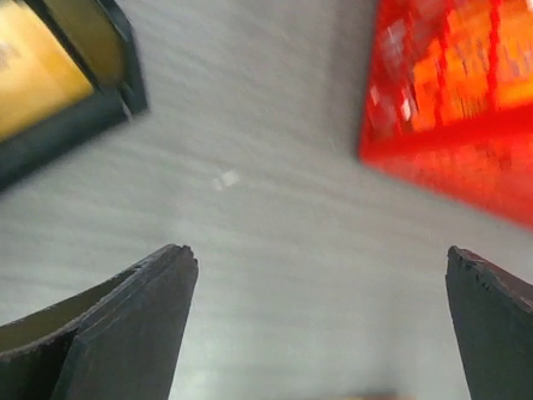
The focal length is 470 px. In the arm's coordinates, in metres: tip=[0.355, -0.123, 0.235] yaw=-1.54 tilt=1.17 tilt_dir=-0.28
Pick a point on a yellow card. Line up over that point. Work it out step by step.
Yellow card: at (10, 73)
Going straight down, the gripper lands at: (132, 275)
Error right in the image ≈ -0.084 m
Error up in the image ≈ 0.120 m
Image right, in the arm's axes = (cos(yaw), sin(yaw)) = (cos(-1.54), sin(-1.54)) = (0.031, -1.000)
Image up, in the arm's axes = (-sin(yaw), cos(yaw)) = (1.000, 0.031)
Move = error right · image right + error up · image up = -0.084 · (0.031, -1.000) + 0.120 · (1.000, 0.031) = (0.117, 0.088) m
Goal = tip + move = (0.355, -0.123) + (0.117, 0.088) = (0.472, -0.035) m
Length of the move = √(0.117² + 0.088²) = 0.146 m
Lined up already (within 0.02 m)? 0.146 ≥ 0.02, so no
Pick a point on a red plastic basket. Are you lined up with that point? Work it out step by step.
Red plastic basket: at (470, 119)
Going straight down, the gripper lands at: (132, 275)
Error right in the image ≈ 0.183 m
Error up in the image ≈ 0.109 m
Image right, in the arm's axes = (cos(yaw), sin(yaw)) = (cos(-1.54), sin(-1.54)) = (0.031, -1.000)
Image up, in the arm's axes = (-sin(yaw), cos(yaw)) = (1.000, 0.031)
Move = error right · image right + error up · image up = 0.183 · (0.031, -1.000) + 0.109 · (1.000, 0.031) = (0.115, -0.180) m
Goal = tip + move = (0.355, -0.123) + (0.115, -0.180) = (0.470, -0.303) m
Length of the move = √(0.115² + (-0.180)²) = 0.214 m
Lined up (within 0.02 m)? 0.214 ≥ 0.02, so no
